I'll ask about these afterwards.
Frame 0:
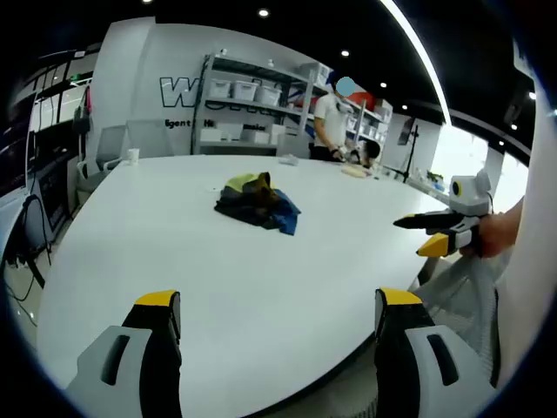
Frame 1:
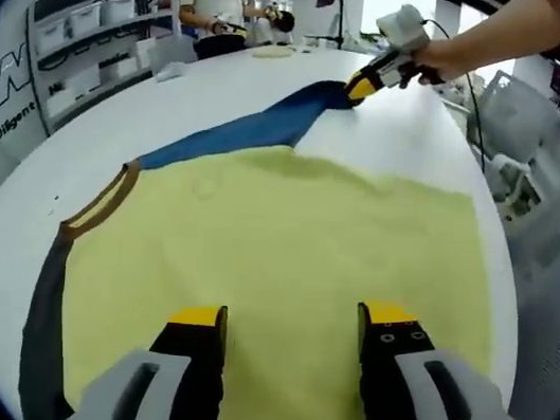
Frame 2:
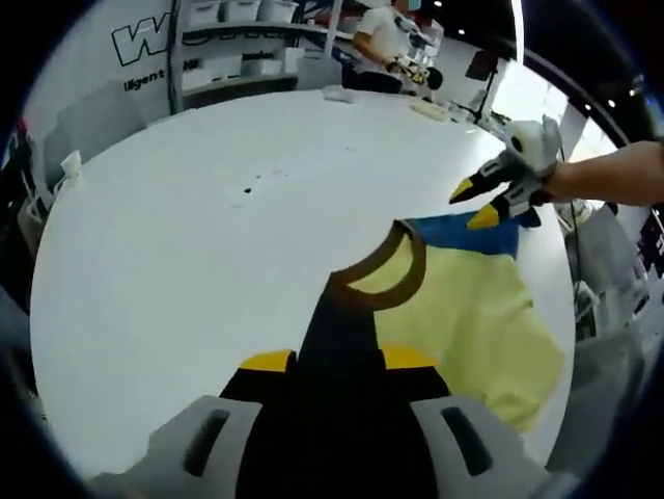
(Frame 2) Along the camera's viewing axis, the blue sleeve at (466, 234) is twenty-nine centimetres out.
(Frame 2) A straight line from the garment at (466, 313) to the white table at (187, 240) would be thirty-two centimetres long.
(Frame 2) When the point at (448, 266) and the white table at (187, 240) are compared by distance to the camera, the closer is the white table at (187, 240).
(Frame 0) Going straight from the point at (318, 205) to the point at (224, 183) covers thirty-six centimetres.
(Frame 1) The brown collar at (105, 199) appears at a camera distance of twenty centimetres.
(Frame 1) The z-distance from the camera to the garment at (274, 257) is sixteen centimetres.
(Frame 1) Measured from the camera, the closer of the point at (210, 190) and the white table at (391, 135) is the point at (210, 190).
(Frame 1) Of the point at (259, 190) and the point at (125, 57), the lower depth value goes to the point at (259, 190).
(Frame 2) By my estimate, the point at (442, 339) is eighteen centimetres from the camera.
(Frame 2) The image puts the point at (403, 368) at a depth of eight centimetres.
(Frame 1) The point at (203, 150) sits twenty-six centimetres from the camera.
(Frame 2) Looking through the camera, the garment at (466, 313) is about twenty centimetres away.
